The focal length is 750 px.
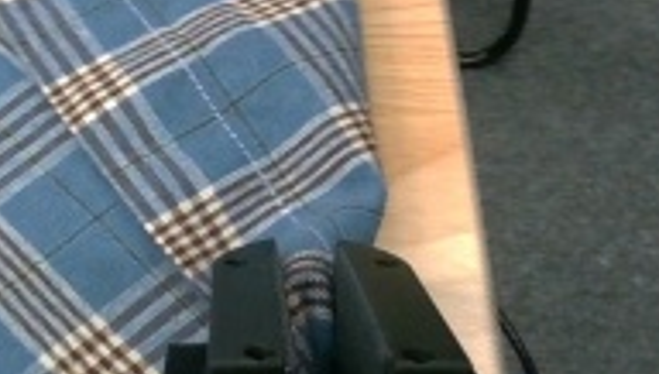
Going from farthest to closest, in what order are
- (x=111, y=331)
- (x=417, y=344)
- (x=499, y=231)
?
(x=499, y=231)
(x=111, y=331)
(x=417, y=344)

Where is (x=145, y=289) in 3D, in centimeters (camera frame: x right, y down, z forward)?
(-2.9, 1.6, 11.3)

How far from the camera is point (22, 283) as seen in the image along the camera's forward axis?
114 mm

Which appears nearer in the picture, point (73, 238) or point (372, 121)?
point (73, 238)

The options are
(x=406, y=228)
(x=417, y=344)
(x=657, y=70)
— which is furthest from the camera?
(x=657, y=70)

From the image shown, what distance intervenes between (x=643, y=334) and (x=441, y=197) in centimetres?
80.5

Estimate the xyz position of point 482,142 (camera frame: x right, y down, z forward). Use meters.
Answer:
(0.198, -0.056, 1.041)

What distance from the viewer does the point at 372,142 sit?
0.463 ft

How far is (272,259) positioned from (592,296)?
2.808ft

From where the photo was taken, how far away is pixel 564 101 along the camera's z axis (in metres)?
1.084

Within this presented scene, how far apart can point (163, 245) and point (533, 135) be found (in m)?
0.975

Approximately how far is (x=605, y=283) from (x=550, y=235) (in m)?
0.085

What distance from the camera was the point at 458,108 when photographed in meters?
0.160

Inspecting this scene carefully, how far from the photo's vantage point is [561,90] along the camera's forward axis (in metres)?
1.097

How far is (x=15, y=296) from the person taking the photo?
113mm

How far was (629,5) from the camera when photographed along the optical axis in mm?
1202

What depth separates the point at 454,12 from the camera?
120.5 centimetres

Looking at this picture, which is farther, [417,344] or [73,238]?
[73,238]

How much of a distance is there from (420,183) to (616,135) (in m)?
0.971

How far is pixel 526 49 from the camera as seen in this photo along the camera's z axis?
1.150 m

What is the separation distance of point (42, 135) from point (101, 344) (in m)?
0.047

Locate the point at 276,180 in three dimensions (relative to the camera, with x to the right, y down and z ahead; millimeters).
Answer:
(-10, -1, 134)
